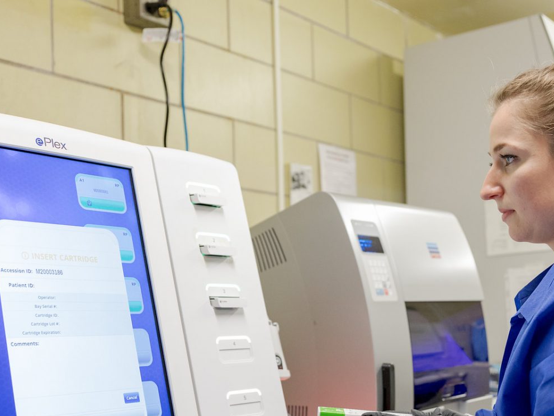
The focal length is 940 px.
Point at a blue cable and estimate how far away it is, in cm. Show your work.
Pixel: (183, 78)
Edge pixels: (178, 10), (186, 150)
Span in pixels = √((186 − 178)² + (150 − 10)²) = 140 px
Real span ≈ 30.7 cm
Distance = focal length × real span / span in pixels = 940 × 30.7 / 140 = 206.1 cm
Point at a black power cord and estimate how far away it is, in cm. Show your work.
Pixel: (162, 66)
Edge pixels: (165, 2), (165, 147)
Span in pixels = 147 − 2 = 145 px
Real span ≈ 31.0 cm
Distance = focal length × real span / span in pixels = 940 × 31.0 / 145 = 201.0 cm
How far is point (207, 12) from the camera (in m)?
2.12
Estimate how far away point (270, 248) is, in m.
1.81
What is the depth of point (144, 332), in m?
1.26
